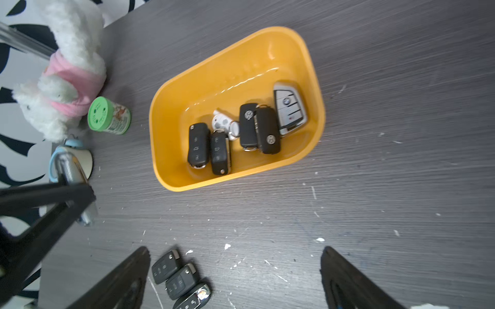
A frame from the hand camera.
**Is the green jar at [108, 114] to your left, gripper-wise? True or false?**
True

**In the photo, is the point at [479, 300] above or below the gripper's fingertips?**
Below

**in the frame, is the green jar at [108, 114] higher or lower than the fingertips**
Higher

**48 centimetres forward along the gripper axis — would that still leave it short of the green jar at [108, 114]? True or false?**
False

